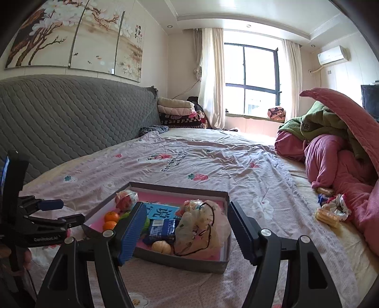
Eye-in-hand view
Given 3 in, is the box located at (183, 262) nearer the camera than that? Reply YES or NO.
NO.
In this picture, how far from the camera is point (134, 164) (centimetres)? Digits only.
62
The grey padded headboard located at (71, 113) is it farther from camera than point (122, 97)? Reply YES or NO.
NO.
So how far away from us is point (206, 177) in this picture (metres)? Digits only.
0.54
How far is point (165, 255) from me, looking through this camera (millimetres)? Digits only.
186
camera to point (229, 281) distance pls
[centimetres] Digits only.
16
